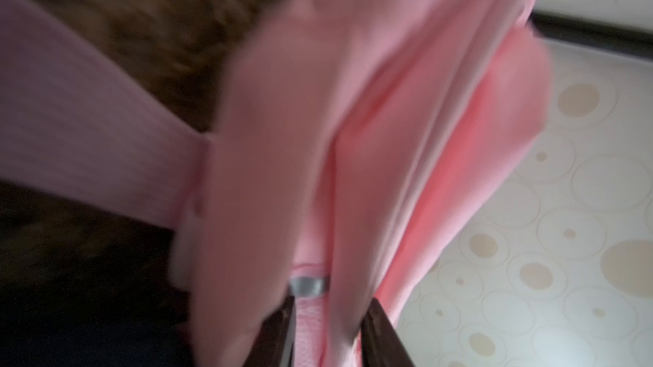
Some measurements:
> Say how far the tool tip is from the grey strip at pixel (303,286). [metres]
0.013 m
